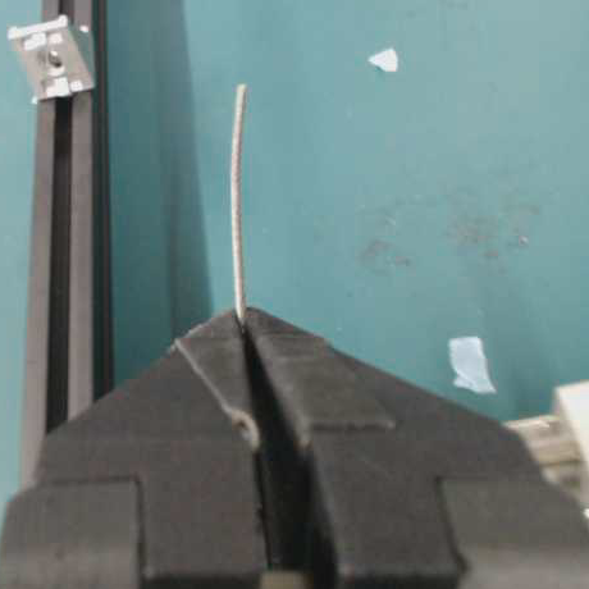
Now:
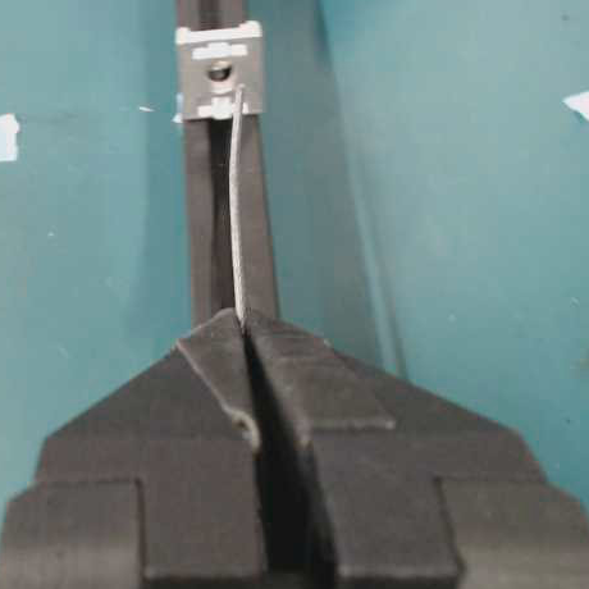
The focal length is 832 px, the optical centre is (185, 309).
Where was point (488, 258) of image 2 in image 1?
[299, 183]
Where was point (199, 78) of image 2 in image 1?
[35, 65]
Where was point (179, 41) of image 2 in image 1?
[11, 36]
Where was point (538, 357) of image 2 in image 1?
[332, 251]
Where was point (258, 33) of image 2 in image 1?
[65, 24]
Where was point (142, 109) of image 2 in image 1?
hidden
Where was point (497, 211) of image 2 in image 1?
[309, 148]
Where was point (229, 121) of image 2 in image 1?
[70, 97]
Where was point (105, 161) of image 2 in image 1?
[11, 153]
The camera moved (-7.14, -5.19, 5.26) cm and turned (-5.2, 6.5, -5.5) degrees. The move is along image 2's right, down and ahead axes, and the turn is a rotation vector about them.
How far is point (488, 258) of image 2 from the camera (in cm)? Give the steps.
Match in image 1: (299, 183)
Lens distortion: small
With the camera's turn undone = (299, 183) rotated by (5.2, -6.5, 5.5) degrees = (220, 113)
Shift in x = 220 − 488 = -268 px
Pixels from centre = 220 − 185 = 35 px
Depth = (focal length × move right − pixels from centre × move ahead) ÷ shift = (832 × (-7.14) − 35 × 5.26) ÷ (-268) = (-5940.48 − 184.1) ÷ (-268) = -6124.58 ÷ (-268) = 22.9 cm
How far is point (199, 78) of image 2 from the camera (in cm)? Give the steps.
Match in image 1: (35, 65)
Lens distortion: small
With the camera's turn undone = (35, 65) rotated by (5.2, -6.5, 5.5) degrees = (-42, -46)
Shift in x = -42 − 199 = -241 px
Pixels from centre = -42 − 185 = -227 px
Depth = (focal length × move right − pixels from centre × move ahead) ÷ shift = (832 × (-7.14) − (-227) × 5.26) ÷ (-241) = (-5940.48 − (-1194.02)) ÷ (-241) = -4746.46 ÷ (-241) = 19.7 cm
